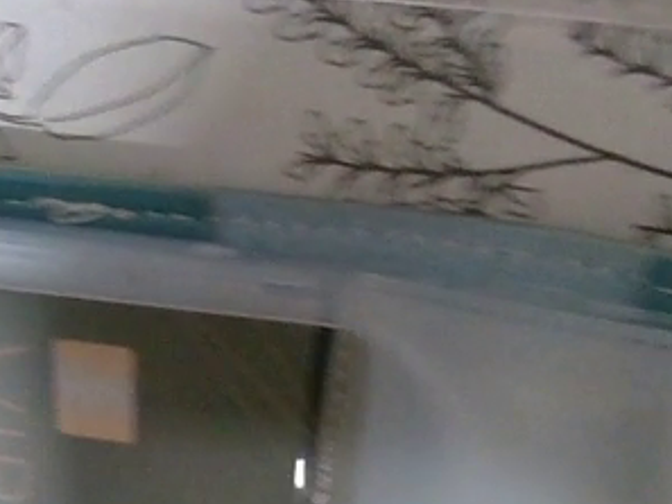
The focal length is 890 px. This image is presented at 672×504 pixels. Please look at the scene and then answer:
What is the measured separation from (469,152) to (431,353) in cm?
2.0

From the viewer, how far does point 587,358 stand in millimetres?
87

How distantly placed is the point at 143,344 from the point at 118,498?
19 mm

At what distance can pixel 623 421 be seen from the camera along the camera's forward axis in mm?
88

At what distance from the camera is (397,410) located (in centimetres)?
8.8

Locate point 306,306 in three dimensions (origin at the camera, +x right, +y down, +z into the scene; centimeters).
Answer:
(-0.3, 0.5, 8.7)

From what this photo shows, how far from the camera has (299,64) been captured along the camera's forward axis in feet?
0.291

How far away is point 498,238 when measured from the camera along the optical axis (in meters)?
0.089

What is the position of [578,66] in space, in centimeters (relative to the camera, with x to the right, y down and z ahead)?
(2.2, -1.7, 8.5)

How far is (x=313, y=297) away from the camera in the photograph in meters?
0.087

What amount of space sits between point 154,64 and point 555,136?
1.58 inches

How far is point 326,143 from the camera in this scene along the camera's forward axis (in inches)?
3.57

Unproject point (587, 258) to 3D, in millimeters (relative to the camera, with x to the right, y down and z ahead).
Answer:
(24, 1, 88)

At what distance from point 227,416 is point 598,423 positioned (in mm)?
37

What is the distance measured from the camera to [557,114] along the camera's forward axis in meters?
0.087

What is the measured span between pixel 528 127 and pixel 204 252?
33 millimetres

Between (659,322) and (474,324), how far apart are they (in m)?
0.017

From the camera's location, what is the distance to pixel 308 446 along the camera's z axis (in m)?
0.090
